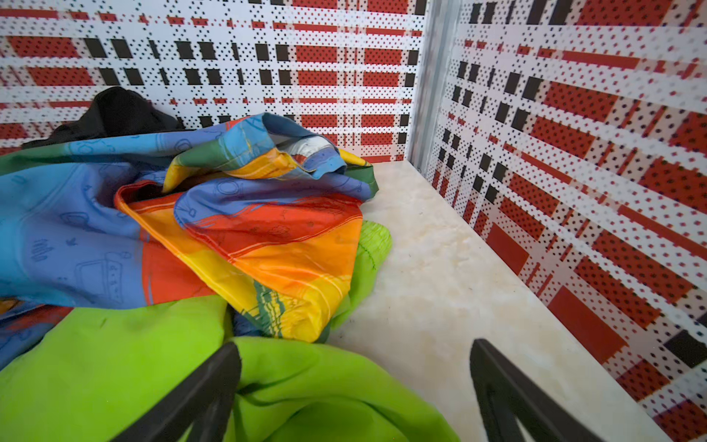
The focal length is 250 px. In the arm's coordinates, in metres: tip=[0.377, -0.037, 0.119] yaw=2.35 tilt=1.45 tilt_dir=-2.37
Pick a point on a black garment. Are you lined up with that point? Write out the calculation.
Black garment: pixel (121, 114)
Going straight down, the gripper lands at: (350, 414)
Offset right in the picture ≈ -0.281 m
Offset up in the picture ≈ 0.261 m
Picture right, in the arm's axes = (cos(yaw), sin(yaw)) = (cos(2.35), sin(2.35)) = (-0.703, 0.711)
Picture up, in the arm's axes = (-sin(yaw), cos(yaw)) = (-0.711, -0.703)
Move = offset right × picture right + offset up × picture up = -0.281 × (-0.703, 0.711) + 0.261 × (-0.711, -0.703) = (0.012, -0.383) m
Goal = tip + move = (0.377, -0.037) + (0.012, -0.383) = (0.389, -0.420) m
Distance to move = √(0.012² + (-0.383)²) = 0.383 m
Lined up (within 0.02 m)? 0.383 ≥ 0.02, so no
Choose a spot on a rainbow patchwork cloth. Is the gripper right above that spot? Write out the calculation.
Rainbow patchwork cloth: pixel (153, 218)
Going straight down, the gripper lands at: (350, 414)
Offset right in the picture ≈ -0.147 m
Offset up in the picture ≈ 0.099 m
Picture right, in the arm's axes = (cos(yaw), sin(yaw)) = (cos(2.35), sin(2.35)) = (-0.703, 0.711)
Picture up, in the arm's axes = (-sin(yaw), cos(yaw)) = (-0.711, -0.703)
Move = offset right × picture right + offset up × picture up = -0.147 × (-0.703, 0.711) + 0.099 × (-0.711, -0.703) = (0.033, -0.174) m
Goal = tip + move = (0.377, -0.037) + (0.033, -0.174) = (0.410, -0.211) m
Distance to move = √(0.033² + (-0.174)²) = 0.177 m
Lined up (within 0.02 m)? 0.177 ≥ 0.02, so no
